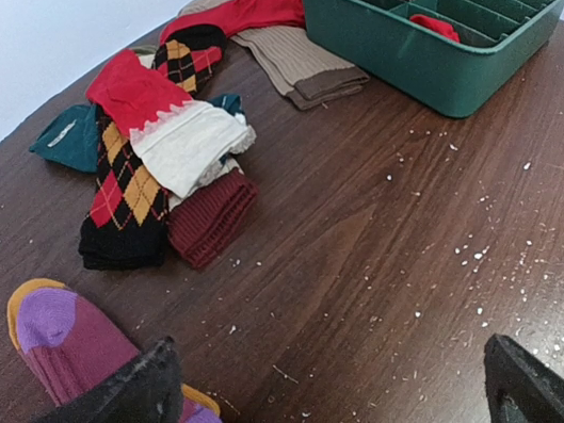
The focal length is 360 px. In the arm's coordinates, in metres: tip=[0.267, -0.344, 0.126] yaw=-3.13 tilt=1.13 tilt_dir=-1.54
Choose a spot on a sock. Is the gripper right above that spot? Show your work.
Sock: pixel (71, 347)
Spot straight below the gripper: (341, 395)
Error right in the image ≈ -0.184 m
Error up in the image ≈ 0.006 m
Image right, in the arm's axes = (cos(yaw), sin(yaw)) = (cos(-3.13), sin(-3.13)) = (-1.000, -0.012)
Image up, in the arm's axes = (-sin(yaw), cos(yaw)) = (0.012, -1.000)
Move = error right × image right + error up × image up = -0.184 × (-1.000, -0.012) + 0.006 × (0.012, -1.000) = (0.184, -0.004) m
New position = tip + move = (0.267, -0.344) + (0.184, -0.004) = (0.451, -0.348) m
Distance to move = √(0.184² + (-0.004)²) = 0.184 m
Lined up (within 0.02 m)? 0.184 ≥ 0.02, so no
